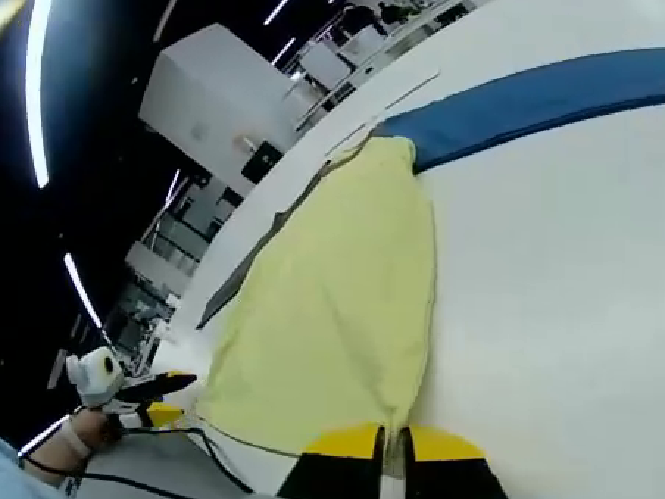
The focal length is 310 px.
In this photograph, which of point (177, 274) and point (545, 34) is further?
point (177, 274)

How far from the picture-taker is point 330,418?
15.2cm

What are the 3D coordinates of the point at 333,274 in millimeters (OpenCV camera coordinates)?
(1, 19, 241)

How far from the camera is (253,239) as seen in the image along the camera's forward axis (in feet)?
2.220

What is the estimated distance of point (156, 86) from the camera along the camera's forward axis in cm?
259.4

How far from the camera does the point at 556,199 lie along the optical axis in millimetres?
122

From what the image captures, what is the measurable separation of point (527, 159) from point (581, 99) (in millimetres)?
69

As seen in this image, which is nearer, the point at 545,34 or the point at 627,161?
the point at 627,161

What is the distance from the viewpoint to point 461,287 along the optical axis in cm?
14.1

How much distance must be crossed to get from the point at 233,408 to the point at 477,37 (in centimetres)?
66.1

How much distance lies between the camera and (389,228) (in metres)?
0.213

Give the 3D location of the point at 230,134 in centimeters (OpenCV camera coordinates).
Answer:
(-106.8, -116.4, 289.4)

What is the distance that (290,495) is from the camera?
58 mm

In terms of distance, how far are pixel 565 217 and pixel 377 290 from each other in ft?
0.376

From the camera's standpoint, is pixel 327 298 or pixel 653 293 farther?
pixel 327 298

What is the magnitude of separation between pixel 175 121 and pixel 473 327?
3643 millimetres

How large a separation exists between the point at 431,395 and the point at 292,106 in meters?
2.919

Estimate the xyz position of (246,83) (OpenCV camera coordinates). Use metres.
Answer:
(-0.956, -1.724, 2.824)

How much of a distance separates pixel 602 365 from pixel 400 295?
11.3cm

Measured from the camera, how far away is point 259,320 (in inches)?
12.88

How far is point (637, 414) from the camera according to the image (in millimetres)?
47

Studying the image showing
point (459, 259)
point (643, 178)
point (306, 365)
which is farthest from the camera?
point (306, 365)

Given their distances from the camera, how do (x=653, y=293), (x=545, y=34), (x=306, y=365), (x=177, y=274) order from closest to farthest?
1. (x=653, y=293)
2. (x=306, y=365)
3. (x=545, y=34)
4. (x=177, y=274)
